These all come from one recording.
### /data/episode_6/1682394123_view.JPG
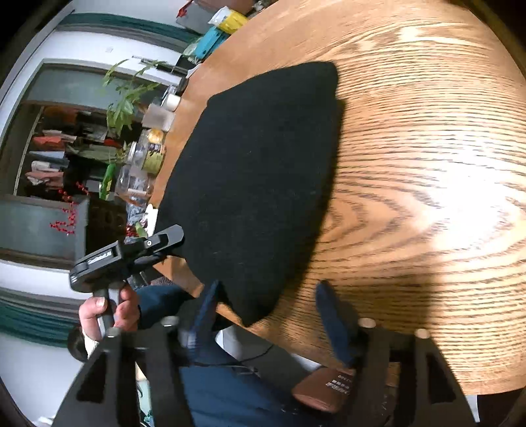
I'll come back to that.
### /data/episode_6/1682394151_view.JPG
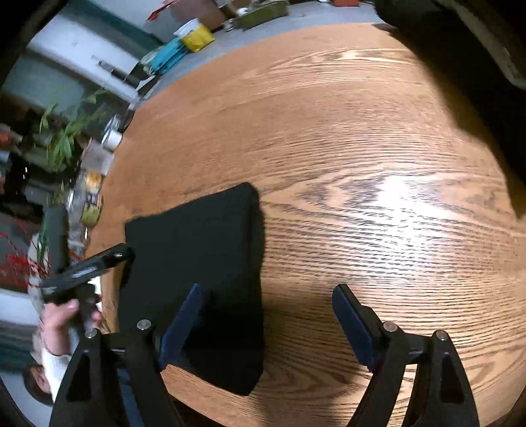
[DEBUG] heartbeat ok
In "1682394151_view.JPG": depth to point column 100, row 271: 20.6 centimeters.
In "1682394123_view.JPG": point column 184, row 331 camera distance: 7.1 centimeters.
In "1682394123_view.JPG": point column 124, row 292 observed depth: 17.7 centimeters.
